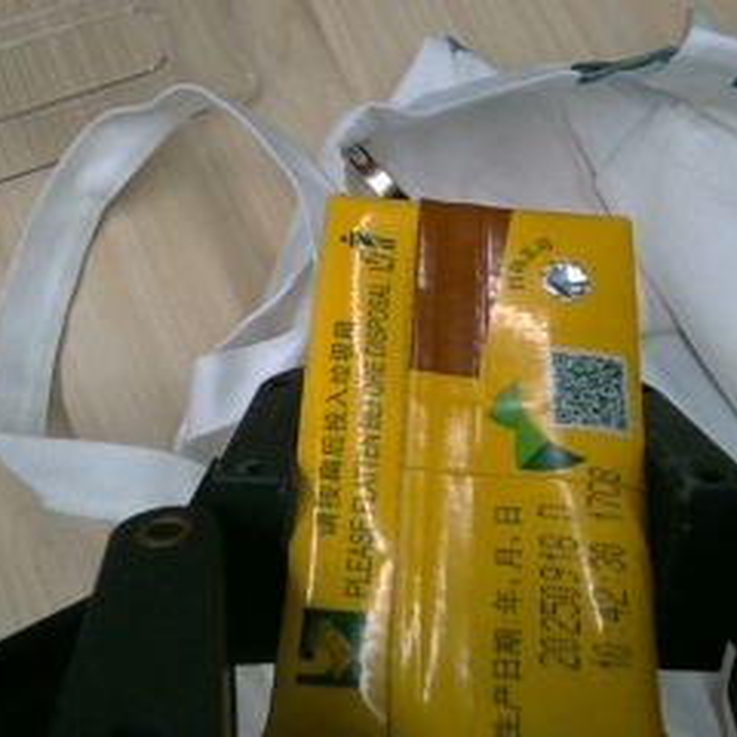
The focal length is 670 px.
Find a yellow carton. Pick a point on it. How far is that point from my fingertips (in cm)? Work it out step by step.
Where the fingertips would meet: pixel (439, 407), depth ≈ 11.2 cm
Yellow carton: pixel (471, 618), depth ≈ 7.1 cm
Ahead = object depth - fingertip depth = 7.1 - 11.2 = -4.1 cm
Right of the fingertips ≈ 0.0 cm
Down from the fingertips ≈ 2.0 cm
Straight-line distance = sqrt(ahead^2 + right^2 + down^2) = sqrt((-4.1)^2 + 0.0^2 + 2.0^2) = 4.6 cm
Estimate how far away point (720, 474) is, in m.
0.071
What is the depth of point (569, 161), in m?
0.277
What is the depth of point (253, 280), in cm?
26.8
